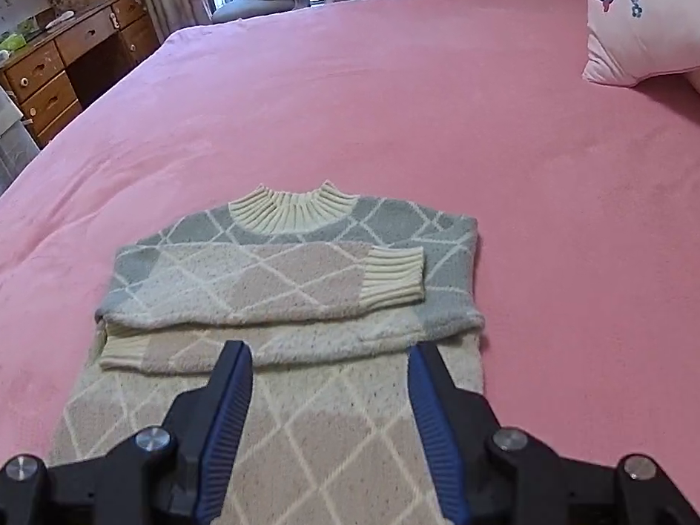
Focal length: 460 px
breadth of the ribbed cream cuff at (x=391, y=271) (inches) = 2.4
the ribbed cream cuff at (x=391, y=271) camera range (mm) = 471
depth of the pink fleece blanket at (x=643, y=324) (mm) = 377
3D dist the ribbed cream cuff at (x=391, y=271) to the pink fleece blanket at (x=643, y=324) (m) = 0.276
